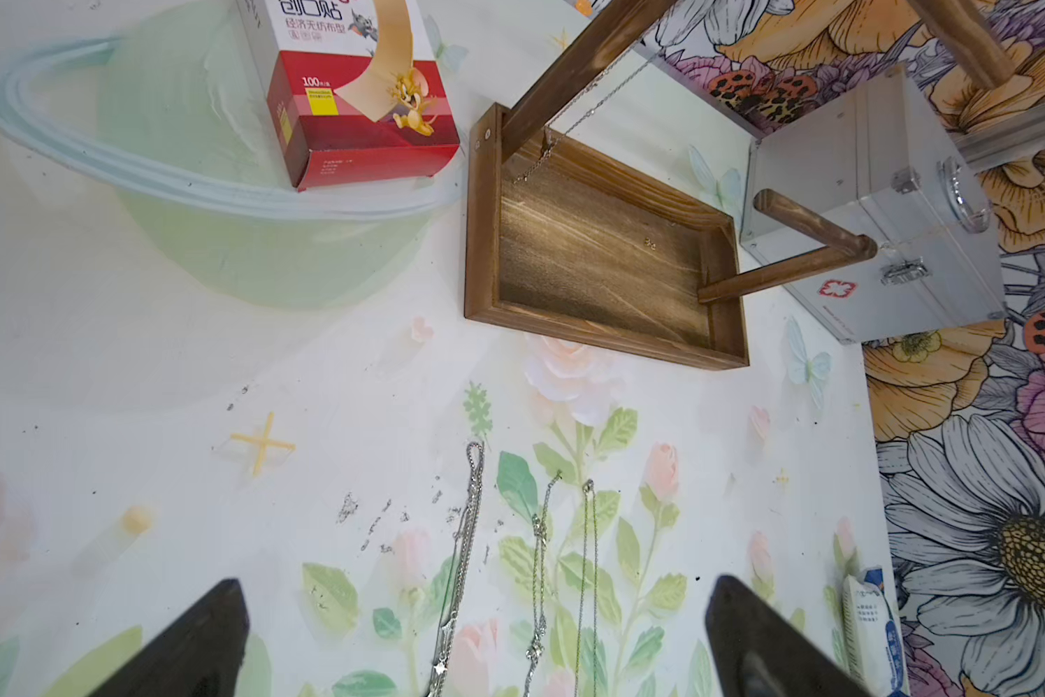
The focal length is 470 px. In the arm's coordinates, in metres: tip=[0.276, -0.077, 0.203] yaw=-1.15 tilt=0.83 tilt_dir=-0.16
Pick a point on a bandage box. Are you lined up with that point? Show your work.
Bandage box: pixel (332, 17)
Going straight down, the gripper lands at: (300, 503)
Gap right in the picture ≈ -0.006 m (measured parallel to the ground, though from here the point appears right of the landing spot)
Gap up in the picture ≈ 0.266 m
Picture right, in the arm's axes = (cos(yaw), sin(yaw)) = (cos(-1.15), sin(-1.15)) = (0.408, -0.913)
Picture up, in the arm's axes = (-sin(yaw), cos(yaw)) = (0.913, 0.408)
Move = gap right × picture right + gap up × picture up = -0.006 × (0.408, -0.913) + 0.266 × (0.913, 0.408) = (0.240, 0.114) m
New position = tip + move = (0.276, -0.077) + (0.240, 0.114) = (0.516, 0.037) m
Distance to move = √(0.240² + 0.114²) = 0.266 m
Lined up (within 0.02 m)? 0.266 ≥ 0.02, so no
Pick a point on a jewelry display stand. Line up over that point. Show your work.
Jewelry display stand: pixel (602, 259)
Going straight down, the gripper lands at: (300, 503)
Gap right in the picture ≈ 0.250 m
Gap up in the picture ≈ 0.184 m
Picture right, in the arm's axes = (cos(yaw), sin(yaw)) = (cos(-1.15), sin(-1.15)) = (0.408, -0.913)
Picture up, in the arm's axes = (-sin(yaw), cos(yaw)) = (0.913, 0.408)
Move = gap right × picture right + gap up × picture up = 0.250 × (0.408, -0.913) + 0.184 × (0.913, 0.408) = (0.270, -0.153) m
New position = tip + move = (0.276, -0.077) + (0.270, -0.153) = (0.546, -0.230) m
Distance to move = √(0.270² + (-0.153)²) = 0.310 m
Lined up before moving (within 0.02 m)? 0.310 ≥ 0.02, so no
